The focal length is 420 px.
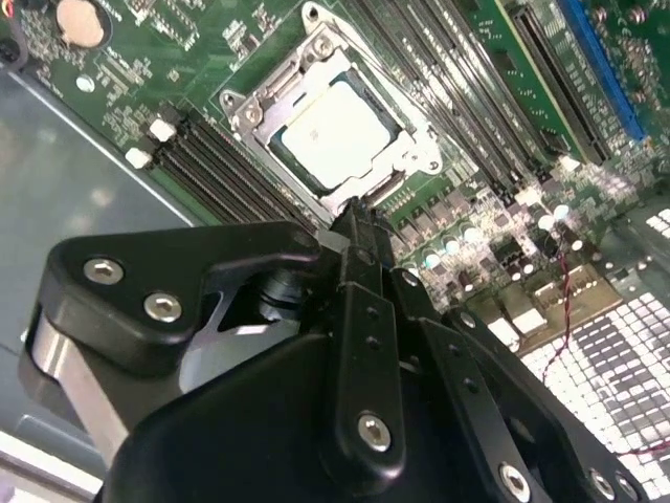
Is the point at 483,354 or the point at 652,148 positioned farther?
the point at 652,148

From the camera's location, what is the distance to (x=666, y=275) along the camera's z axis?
212 mm

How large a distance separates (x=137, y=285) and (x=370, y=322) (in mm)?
46

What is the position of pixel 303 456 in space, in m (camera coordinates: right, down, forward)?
(-0.004, 0.030, 0.061)

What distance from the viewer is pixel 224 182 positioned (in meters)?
0.23

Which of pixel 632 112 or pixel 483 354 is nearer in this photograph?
pixel 483 354

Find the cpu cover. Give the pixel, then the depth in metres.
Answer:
[414, 157], 0.213 metres

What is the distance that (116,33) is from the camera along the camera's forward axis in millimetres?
188

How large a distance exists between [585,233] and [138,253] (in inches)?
9.66

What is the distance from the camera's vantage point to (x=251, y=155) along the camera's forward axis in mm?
218

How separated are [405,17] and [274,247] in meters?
0.14

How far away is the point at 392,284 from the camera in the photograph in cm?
11.9

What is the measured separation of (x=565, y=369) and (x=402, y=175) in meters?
0.14

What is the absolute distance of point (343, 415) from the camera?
6.3cm

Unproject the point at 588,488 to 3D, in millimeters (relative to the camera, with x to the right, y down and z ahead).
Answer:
(46, 43, 74)

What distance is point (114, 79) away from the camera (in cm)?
19.9

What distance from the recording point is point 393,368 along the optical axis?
0.256ft

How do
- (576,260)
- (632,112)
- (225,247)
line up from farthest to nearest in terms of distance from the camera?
1. (576,260)
2. (632,112)
3. (225,247)
